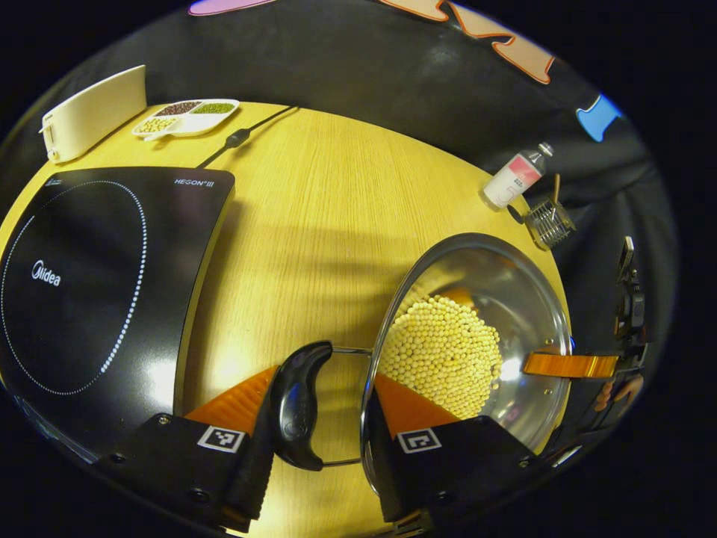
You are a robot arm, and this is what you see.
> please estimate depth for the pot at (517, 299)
8.8 in
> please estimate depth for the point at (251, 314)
6.5 in
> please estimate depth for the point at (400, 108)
13.9 in
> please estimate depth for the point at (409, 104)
13.5 in
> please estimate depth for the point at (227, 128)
9.9 in
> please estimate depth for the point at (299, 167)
10.2 in
